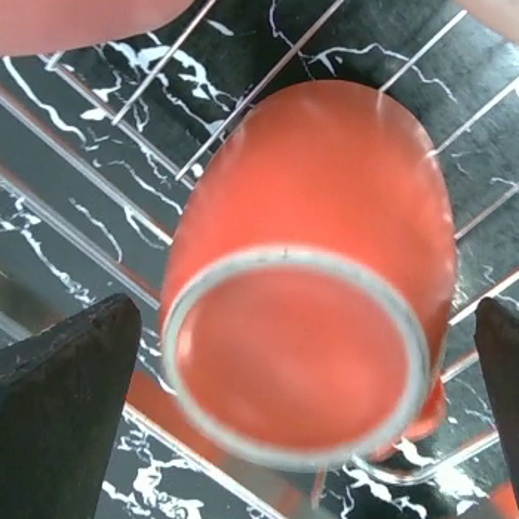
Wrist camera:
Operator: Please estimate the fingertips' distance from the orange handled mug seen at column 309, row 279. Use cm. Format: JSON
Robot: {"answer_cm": 3.8}
